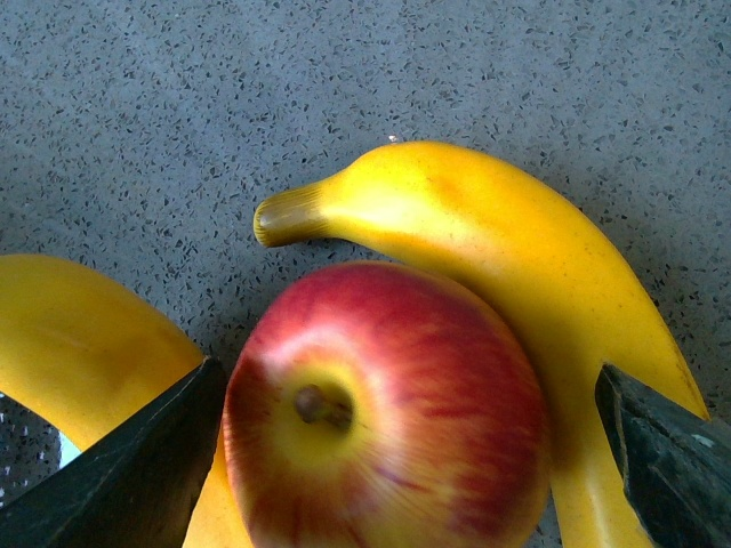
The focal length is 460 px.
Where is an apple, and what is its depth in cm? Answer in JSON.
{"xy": [386, 413], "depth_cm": 8.0}
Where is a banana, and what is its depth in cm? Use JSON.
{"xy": [446, 208], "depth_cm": 12.6}
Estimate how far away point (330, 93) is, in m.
0.184
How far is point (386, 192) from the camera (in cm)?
13.4
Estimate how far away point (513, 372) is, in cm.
8.7
